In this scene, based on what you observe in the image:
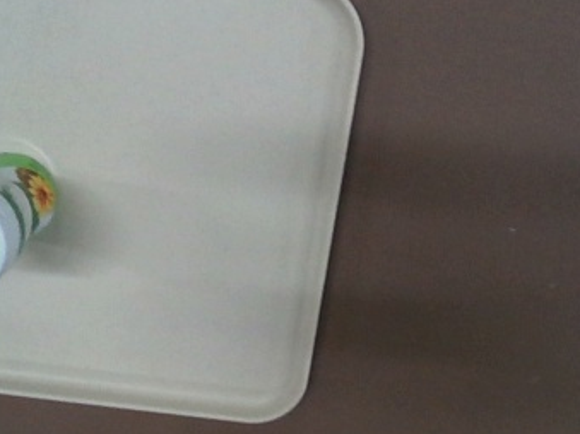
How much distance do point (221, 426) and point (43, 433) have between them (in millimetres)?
119

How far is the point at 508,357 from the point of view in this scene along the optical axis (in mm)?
420

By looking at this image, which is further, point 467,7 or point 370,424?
point 370,424

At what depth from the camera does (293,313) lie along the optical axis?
1.325 ft

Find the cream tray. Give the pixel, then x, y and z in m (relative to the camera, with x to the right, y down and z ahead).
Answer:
[189,164], at (-0.058, -0.030, 0.375)

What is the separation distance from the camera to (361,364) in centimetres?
41.9

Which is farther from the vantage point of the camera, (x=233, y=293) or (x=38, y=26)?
(x=233, y=293)

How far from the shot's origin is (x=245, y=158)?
0.374m

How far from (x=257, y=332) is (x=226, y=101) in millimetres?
143

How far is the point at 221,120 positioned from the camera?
36.8 centimetres

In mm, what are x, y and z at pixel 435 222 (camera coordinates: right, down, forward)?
(85, 4, 391)

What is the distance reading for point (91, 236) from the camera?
0.386 meters

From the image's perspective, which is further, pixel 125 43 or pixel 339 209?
pixel 339 209

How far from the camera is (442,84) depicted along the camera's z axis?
1.203 feet

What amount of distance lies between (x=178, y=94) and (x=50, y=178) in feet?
0.290

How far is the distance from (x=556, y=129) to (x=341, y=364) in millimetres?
190

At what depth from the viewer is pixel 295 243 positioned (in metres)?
0.390

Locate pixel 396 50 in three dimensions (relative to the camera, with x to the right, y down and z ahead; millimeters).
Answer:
(57, -90, 360)
